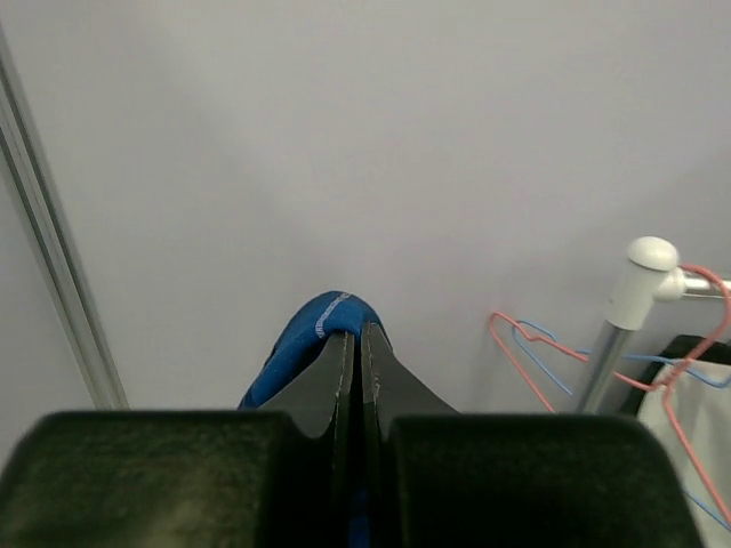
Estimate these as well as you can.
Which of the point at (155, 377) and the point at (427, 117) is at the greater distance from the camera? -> point at (155, 377)
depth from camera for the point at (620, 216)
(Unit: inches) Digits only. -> 18.5
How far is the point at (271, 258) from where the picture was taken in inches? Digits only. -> 20.7
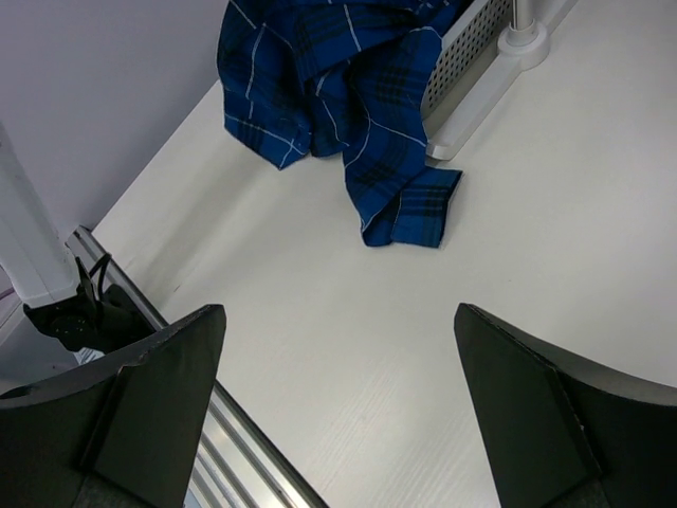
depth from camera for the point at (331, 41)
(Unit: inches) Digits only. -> 17.1
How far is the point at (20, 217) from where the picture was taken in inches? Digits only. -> 15.3
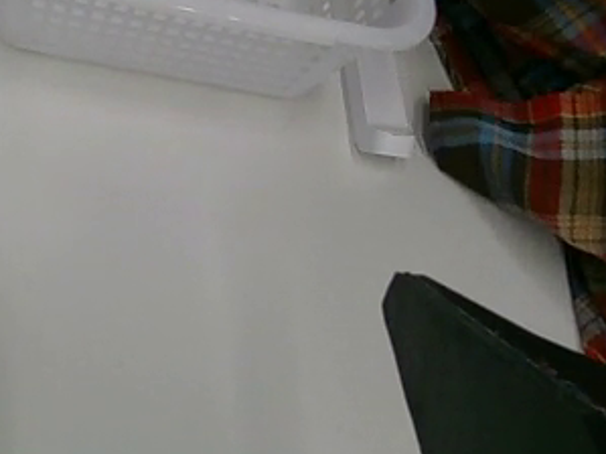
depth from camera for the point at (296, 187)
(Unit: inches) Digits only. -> 18.9
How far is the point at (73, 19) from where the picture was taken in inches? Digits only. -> 15.8
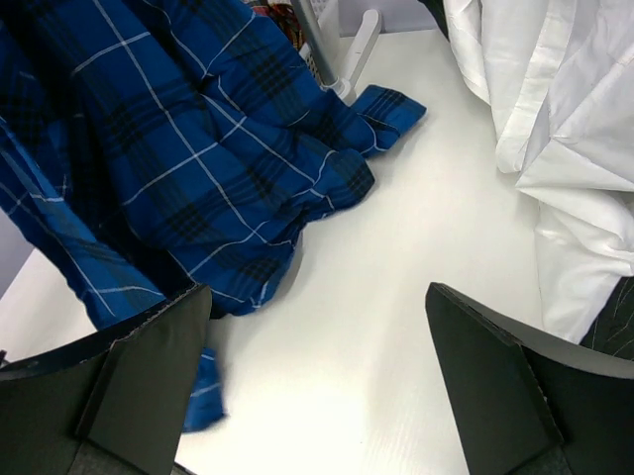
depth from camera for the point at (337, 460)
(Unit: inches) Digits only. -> 15.1
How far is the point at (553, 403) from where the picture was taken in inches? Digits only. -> 2.8
